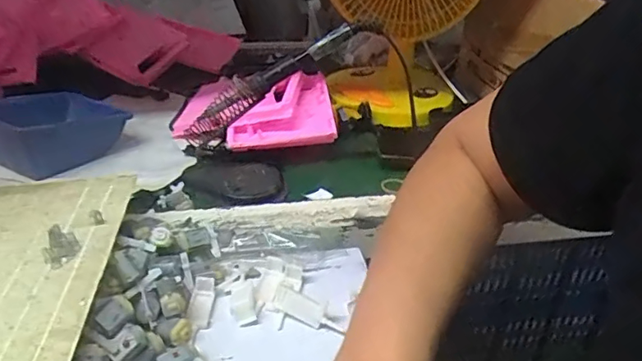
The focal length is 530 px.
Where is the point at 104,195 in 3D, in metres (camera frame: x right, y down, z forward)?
(-0.188, 0.013, 0.461)

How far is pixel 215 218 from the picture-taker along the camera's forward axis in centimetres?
50.8

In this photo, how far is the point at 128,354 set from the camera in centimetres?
35.6

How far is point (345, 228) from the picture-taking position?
507 mm

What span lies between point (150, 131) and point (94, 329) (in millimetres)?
361

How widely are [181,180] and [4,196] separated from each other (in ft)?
0.542

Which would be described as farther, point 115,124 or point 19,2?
point 19,2

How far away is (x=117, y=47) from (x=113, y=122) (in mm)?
339

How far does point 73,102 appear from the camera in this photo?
611mm

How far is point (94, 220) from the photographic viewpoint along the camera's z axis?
0.420m

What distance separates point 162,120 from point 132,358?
16.54 inches

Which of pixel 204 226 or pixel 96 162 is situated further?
pixel 96 162

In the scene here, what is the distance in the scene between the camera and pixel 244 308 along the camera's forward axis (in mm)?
412

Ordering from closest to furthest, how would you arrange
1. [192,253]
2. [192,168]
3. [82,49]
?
[192,253] → [192,168] → [82,49]

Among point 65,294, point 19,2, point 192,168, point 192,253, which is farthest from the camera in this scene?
point 19,2

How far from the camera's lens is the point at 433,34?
703 mm

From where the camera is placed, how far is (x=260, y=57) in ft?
3.190

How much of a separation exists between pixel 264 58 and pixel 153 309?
66.0 centimetres

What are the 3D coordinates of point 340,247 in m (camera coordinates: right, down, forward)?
(0.018, 0.062, 0.495)

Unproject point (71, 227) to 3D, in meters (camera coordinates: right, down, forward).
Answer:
(-0.192, 0.036, 0.410)

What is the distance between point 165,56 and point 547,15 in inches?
21.70

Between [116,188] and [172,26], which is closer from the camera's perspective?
[116,188]

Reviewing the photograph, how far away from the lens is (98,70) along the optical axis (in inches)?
33.41
